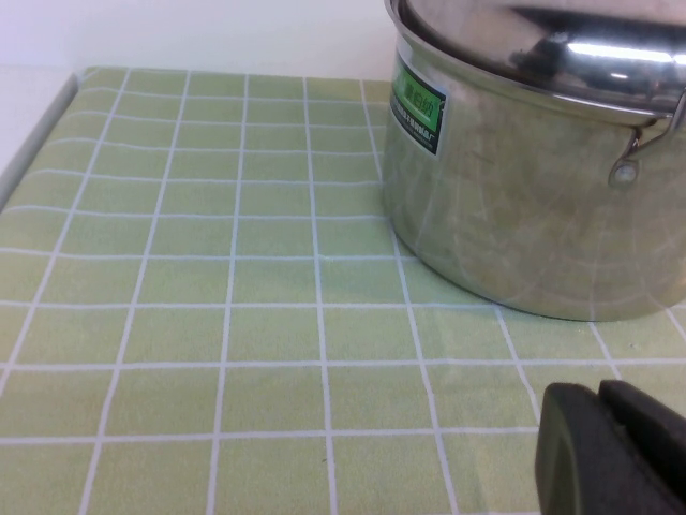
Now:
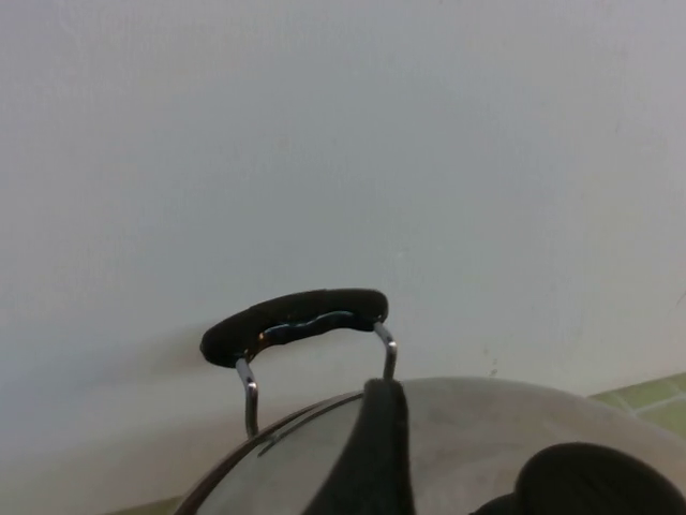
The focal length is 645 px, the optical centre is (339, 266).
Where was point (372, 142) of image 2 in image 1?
out of view
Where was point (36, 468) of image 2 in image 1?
[330, 20]
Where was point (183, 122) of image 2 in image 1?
out of view
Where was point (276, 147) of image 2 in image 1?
out of view
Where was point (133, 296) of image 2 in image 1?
out of view
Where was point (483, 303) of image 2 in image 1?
out of view
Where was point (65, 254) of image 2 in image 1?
out of view
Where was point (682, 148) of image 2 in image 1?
out of view
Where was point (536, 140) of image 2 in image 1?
out of view
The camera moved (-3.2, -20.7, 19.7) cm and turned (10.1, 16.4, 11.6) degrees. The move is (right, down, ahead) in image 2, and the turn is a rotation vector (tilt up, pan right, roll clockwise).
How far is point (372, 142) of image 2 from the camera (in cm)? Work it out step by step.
In image 1: out of view, so can't triangulate
Depth by eye ≈ 31.9 cm
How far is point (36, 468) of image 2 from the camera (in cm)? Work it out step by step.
In image 1: (330, 20)
Lens distortion: small
Corrected for the turn = (330, 20) rotated by (-10.1, -16.4, -11.6) degrees = (106, 159)
Shift in y = 159 - 468 = -309 px
Pixels from centre = 159 - 266 = -107 px
Depth = (focal length × move down - pixels from centre × move ahead) / shift = (645 × (-20.7) - (-107) × 19.7) / (-309) = (-13351.5 - (-2107.9)) / (-309) = -11243.6 / (-309) = 36.4 cm
